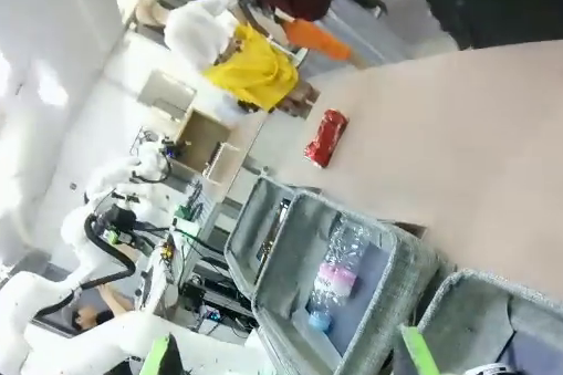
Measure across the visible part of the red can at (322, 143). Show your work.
True size ~ 12.8 cm
Edge pixels: (313, 163), (339, 111)
Size in pixels = sqrt((339 - 313)**2 + (163 - 111)**2) = 58 px
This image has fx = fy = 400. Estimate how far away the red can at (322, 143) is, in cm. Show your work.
Depth = focal length * true size / size in pixels = 400 * 12.8 / 58 = 88.3 cm
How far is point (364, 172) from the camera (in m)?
0.707
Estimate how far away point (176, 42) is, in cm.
217.5
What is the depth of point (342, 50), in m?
2.533
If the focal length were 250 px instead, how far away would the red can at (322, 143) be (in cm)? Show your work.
Depth = focal length * true size / size in pixels = 250 * 12.8 / 58 = 55.2 cm
